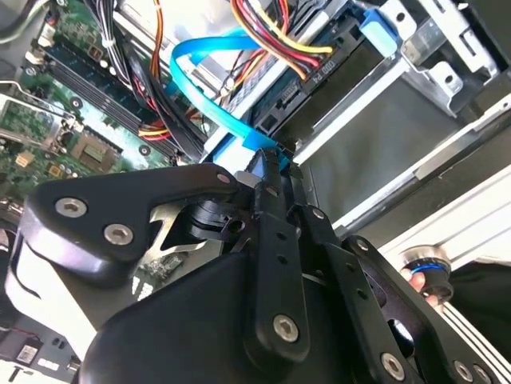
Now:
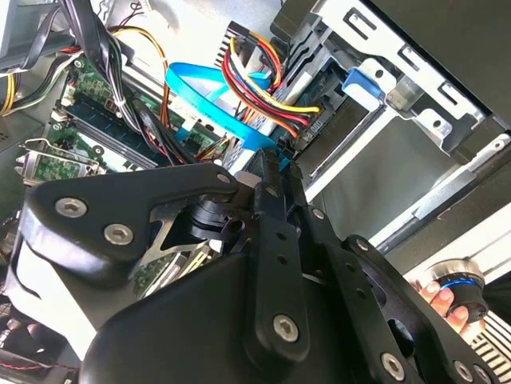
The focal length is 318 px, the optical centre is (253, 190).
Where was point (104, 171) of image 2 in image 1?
[81, 127]
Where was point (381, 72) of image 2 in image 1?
[402, 15]
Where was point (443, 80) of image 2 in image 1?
[466, 26]
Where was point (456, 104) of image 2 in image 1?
[474, 55]
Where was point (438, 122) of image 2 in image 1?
[450, 78]
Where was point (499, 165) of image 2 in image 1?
[504, 125]
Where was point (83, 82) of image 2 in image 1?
[65, 24]
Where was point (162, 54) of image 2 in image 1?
[156, 2]
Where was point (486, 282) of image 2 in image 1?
[452, 268]
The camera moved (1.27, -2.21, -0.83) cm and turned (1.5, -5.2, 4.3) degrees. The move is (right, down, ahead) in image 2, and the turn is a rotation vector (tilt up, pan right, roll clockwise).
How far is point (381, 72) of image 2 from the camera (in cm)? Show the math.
Match in image 1: (402, 15)
Lens distortion: small
With the camera's turn undone = (402, 15) rotated by (-1.5, 5.2, -4.3) degrees = (422, 6)
Shift in y = 6 − 72 = -66 px
Pixels from centre = 6 − 190 = -184 px
Depth = (focal length × move down − pixels from centre × move ahead) / shift = (318 × (-2.21) − (-184) × (-0.83)) / (-66) = (-702.78 − 152.72) / (-66) = -855.5 / (-66) = 13.0 cm
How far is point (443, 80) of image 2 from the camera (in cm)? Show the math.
Match in image 1: (466, 26)
Lens distortion: small
With the camera's turn undone = (466, 26) rotated by (-1.5, 5.2, -4.3) degrees = (493, 9)
Shift in y = 9 − 80 = -71 px
Pixels from centre = 9 − 190 = -181 px
Depth = (focal length × move down − pixels from centre × move ahead) / shift = (318 × (-2.21) − (-181) × (-0.83)) / (-71) = (-702.78 − 150.23) / (-71) = -853.01 / (-71) = 12.0 cm
